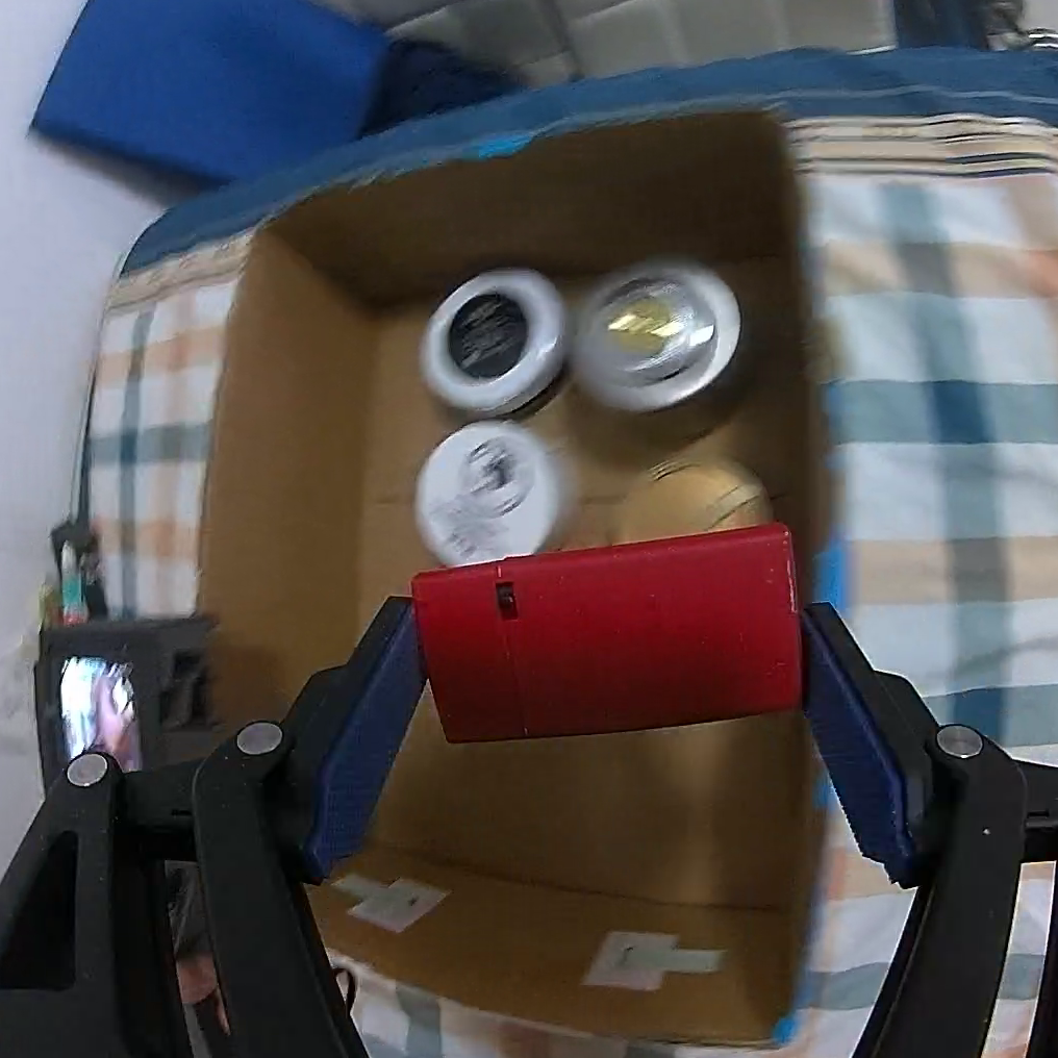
Edge to edge, how wide is the round silver jar at (655, 339) in cm? Round it. Spell it out.
seven centimetres
How far does the camera sit from the round silver jar at (655, 339) in cm? Round it. Spell it out.
twenty-five centimetres
Which object, the red case or the cardboard box, has more distance to the camera?
the cardboard box
